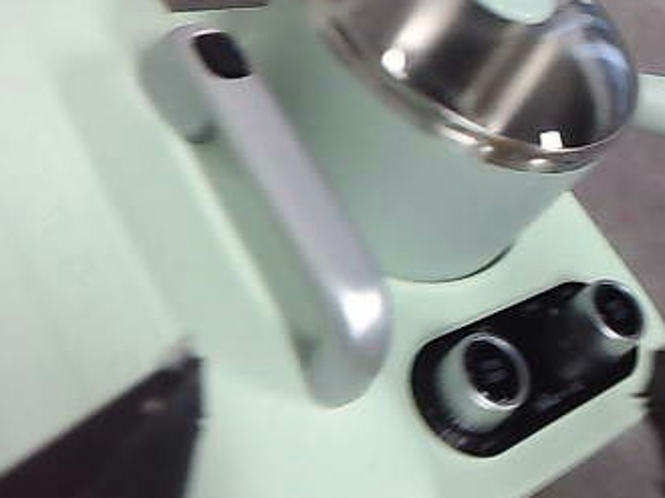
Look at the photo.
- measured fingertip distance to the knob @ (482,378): 229mm
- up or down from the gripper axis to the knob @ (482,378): down
